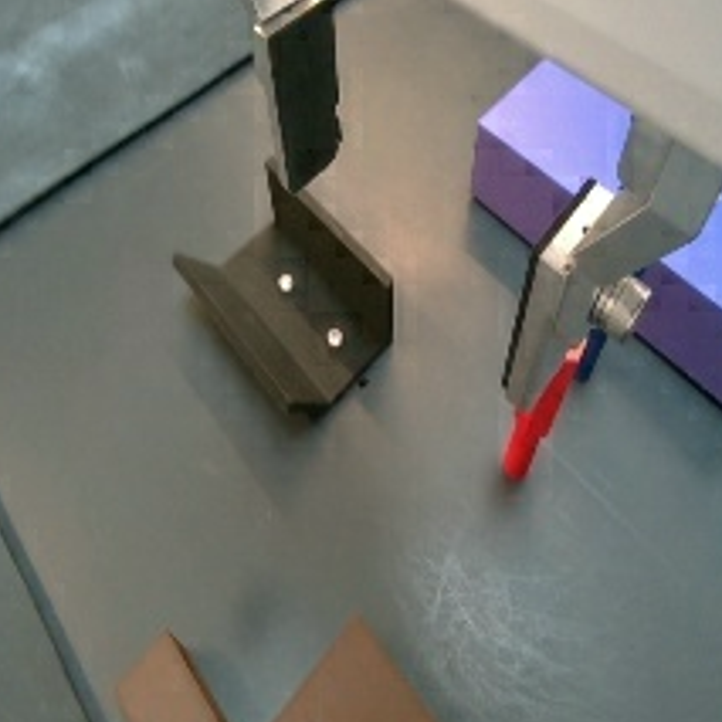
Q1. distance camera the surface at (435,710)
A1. The surface at (435,710) sits about 0.263m away.

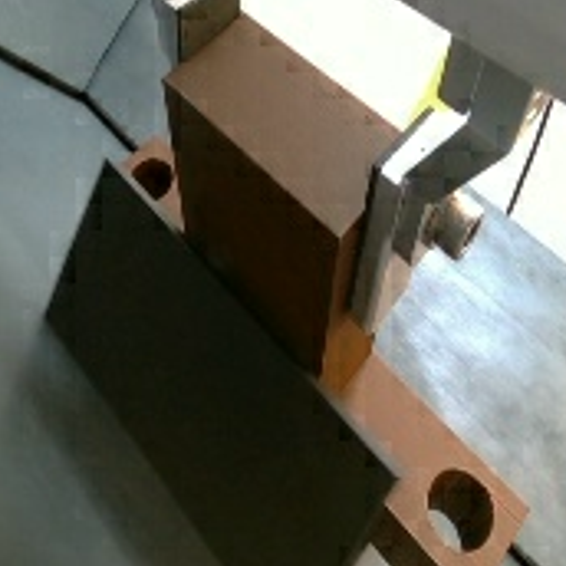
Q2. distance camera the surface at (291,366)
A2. The surface at (291,366) sits about 0.138m away.

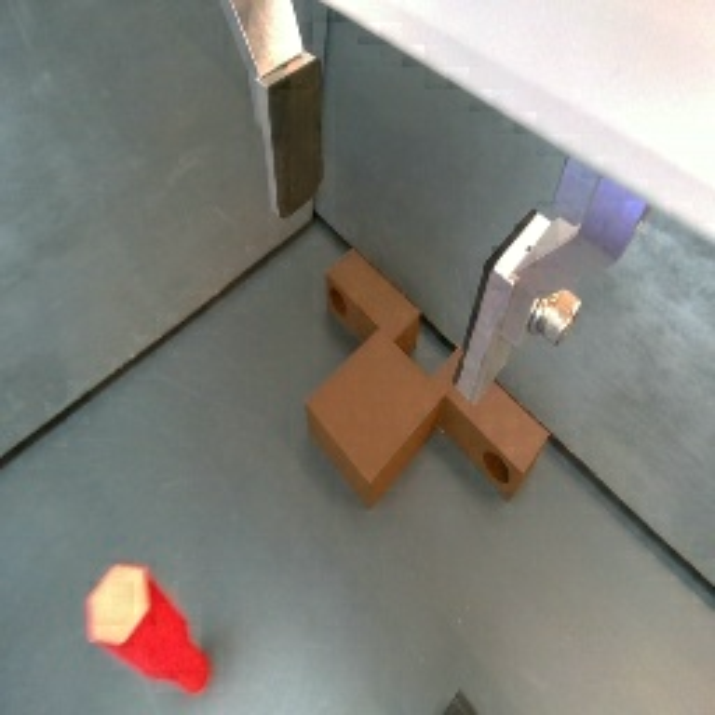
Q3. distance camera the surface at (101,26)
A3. The surface at (101,26) sits about 0.310m away.

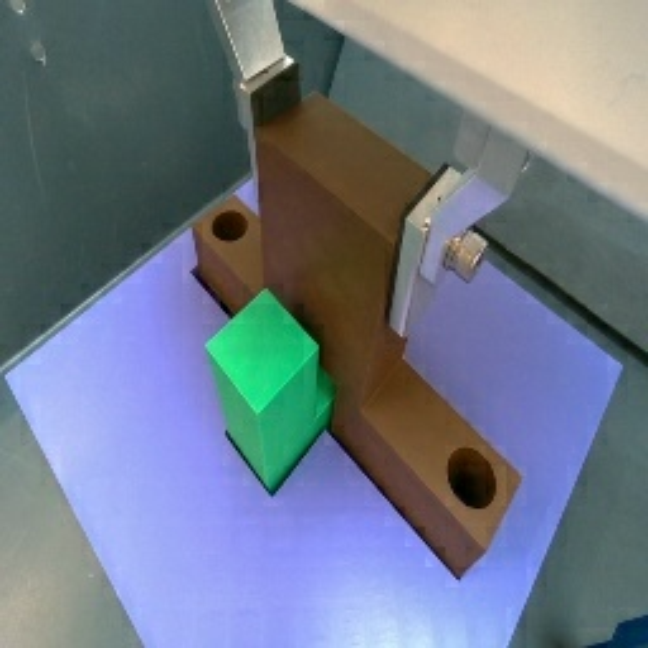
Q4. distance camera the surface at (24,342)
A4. The surface at (24,342) sits about 0.266m away.

